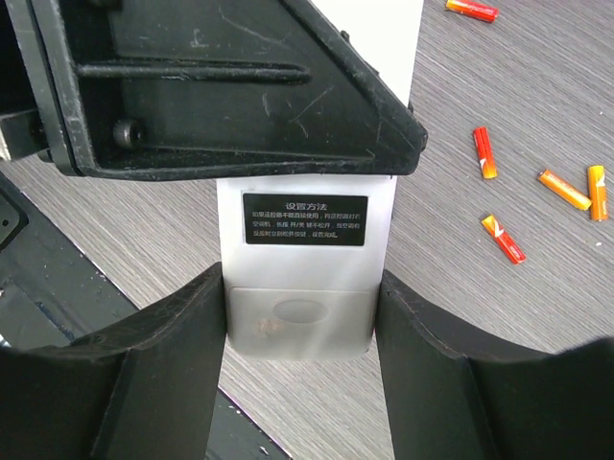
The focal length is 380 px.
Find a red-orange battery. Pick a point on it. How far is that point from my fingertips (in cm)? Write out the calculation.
Where the fingertips would meet: pixel (301, 275), depth ≈ 14.9 cm
Red-orange battery: pixel (481, 133), depth ≈ 30.1 cm
Forward = object depth − fingertip depth = 30.1 − 14.9 = 15.2 cm
Right of the fingertips ≈ 14.2 cm
Down from the fingertips ≈ -9.5 cm
Straight-line distance = √(forward² + right² + down²) = √(15.2² + 14.2² + (-9.5)²) = 22.9 cm
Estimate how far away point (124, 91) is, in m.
0.086
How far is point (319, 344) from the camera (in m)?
0.131
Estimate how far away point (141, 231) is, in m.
0.333
